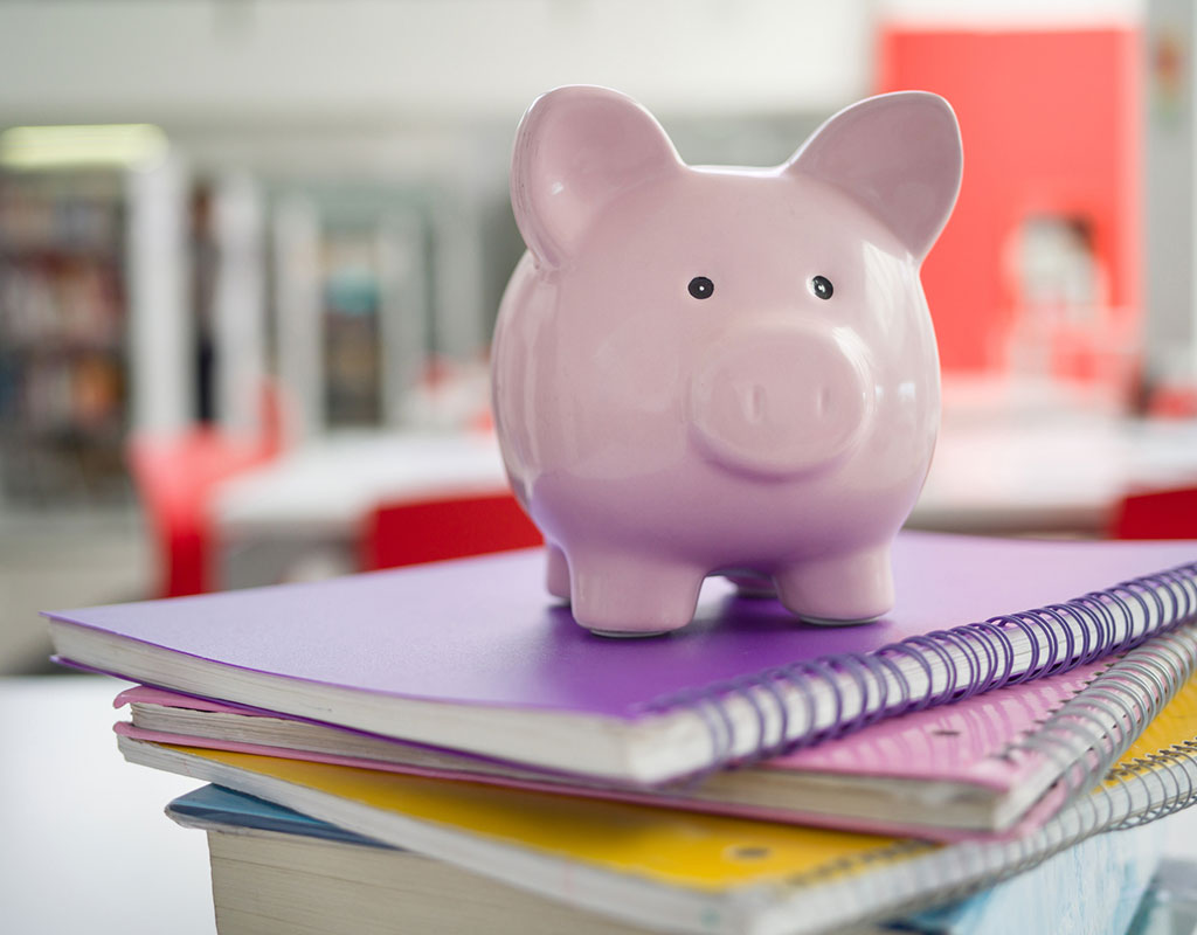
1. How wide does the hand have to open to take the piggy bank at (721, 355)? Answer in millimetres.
120 mm
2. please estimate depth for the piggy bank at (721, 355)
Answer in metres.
0.478 m
